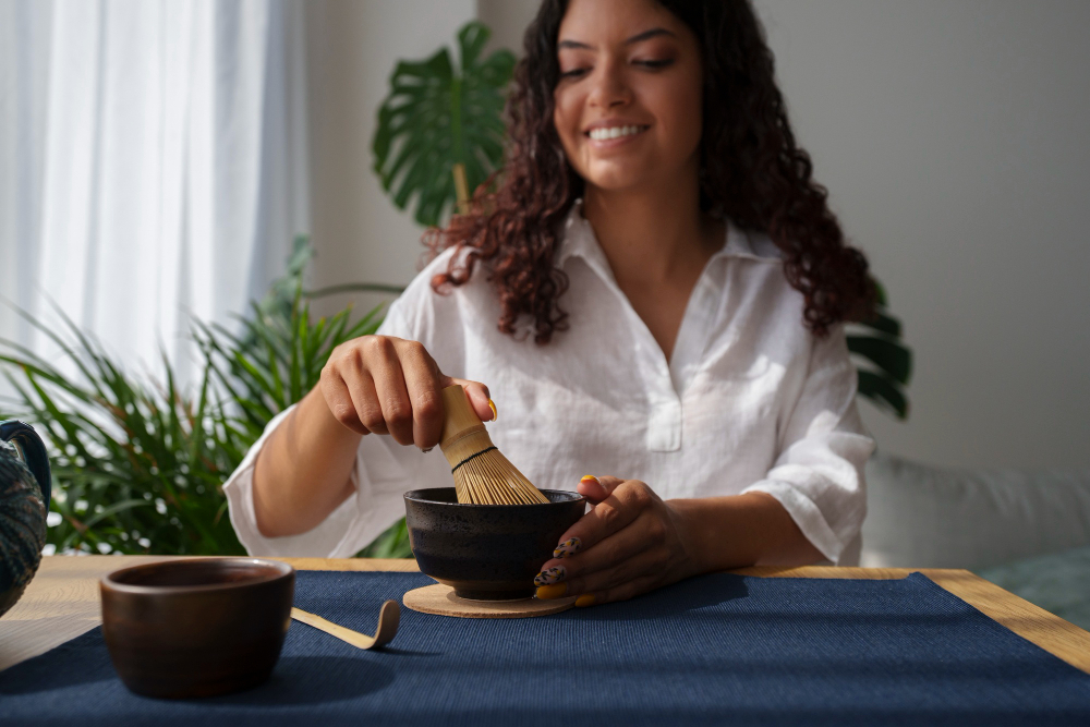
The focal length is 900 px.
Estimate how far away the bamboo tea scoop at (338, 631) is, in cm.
57.1
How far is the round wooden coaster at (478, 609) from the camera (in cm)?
68.7
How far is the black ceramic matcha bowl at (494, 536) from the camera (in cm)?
67.5
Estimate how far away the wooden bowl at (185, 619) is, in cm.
46.8
